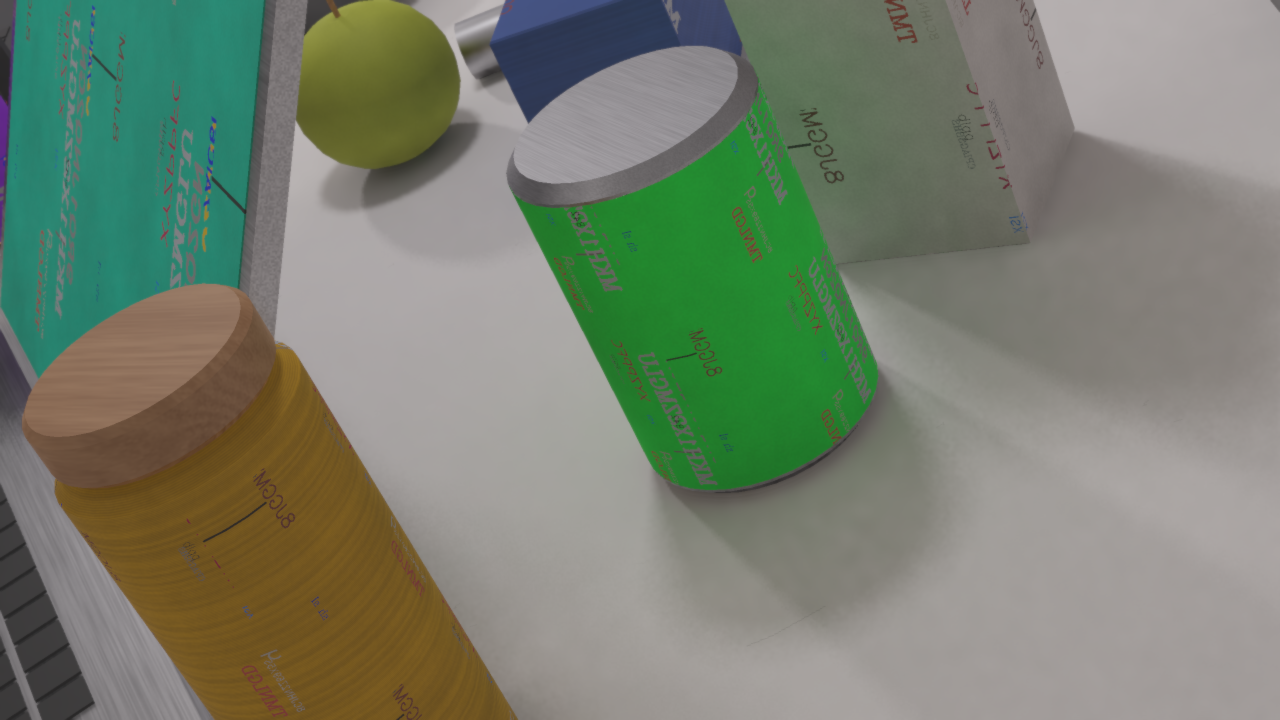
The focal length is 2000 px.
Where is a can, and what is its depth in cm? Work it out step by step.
Position in the image: (696, 268)
Opposite edges: (603, 70), (803, 470)
Apparent span = sqrt((803 - 603)^2 + (470 - 70)^2) = 447 px
True span: about 12.6 cm
Depth = focal length * true span / apparent span = 2000 * 12.6 / 447 = 56.4 cm
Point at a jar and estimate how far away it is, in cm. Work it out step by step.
Position in the image: (247, 521)
Opposite edges: (144, 621), (373, 482)
Apparent span = sqrt((373 - 144)^2 + (621 - 482)^2) = 268 px
True span: about 6.1 cm
Depth = focal length * true span / apparent span = 2000 * 6.1 / 268 = 45.5 cm
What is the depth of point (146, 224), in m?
0.619
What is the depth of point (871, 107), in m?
0.606
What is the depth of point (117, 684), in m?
0.600
